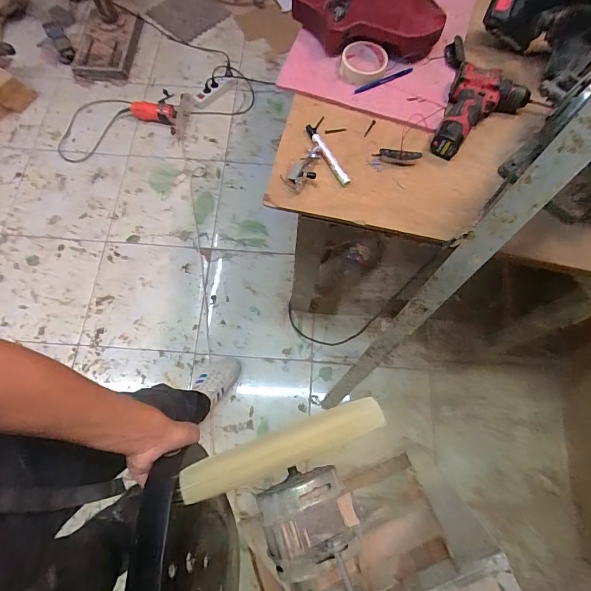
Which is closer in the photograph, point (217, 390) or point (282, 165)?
point (282, 165)

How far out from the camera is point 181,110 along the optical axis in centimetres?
154.3

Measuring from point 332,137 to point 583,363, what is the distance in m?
1.009

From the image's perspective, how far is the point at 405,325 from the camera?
0.737 meters

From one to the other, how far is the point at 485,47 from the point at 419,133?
29.9 cm

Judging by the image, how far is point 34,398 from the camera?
348 millimetres

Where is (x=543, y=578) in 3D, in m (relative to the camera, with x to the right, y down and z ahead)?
(0.708, 0.807, 1.059)

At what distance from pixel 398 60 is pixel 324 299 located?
0.739 m

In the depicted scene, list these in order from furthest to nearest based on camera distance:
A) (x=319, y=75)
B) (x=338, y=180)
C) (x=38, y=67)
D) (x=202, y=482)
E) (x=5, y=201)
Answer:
(x=38, y=67), (x=5, y=201), (x=319, y=75), (x=338, y=180), (x=202, y=482)

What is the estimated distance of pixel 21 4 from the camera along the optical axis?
1804 millimetres

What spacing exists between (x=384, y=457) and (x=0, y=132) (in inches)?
74.61

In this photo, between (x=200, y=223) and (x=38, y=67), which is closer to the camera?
(x=200, y=223)

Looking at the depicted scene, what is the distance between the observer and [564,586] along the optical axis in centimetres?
104.6

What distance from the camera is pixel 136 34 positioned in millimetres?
1617

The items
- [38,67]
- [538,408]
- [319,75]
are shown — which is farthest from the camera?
[38,67]

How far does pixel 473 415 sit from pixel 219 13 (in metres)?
2.191

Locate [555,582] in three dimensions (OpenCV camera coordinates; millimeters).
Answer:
(737, 813, 1051)

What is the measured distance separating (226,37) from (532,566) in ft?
7.352

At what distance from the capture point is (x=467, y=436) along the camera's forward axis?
3.884ft

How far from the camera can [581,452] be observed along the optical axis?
3.597 feet

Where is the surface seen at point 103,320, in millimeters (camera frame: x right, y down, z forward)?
(-664, 86, 1281)

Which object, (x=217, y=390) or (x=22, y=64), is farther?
(x=22, y=64)

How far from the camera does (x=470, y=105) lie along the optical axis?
65.9cm
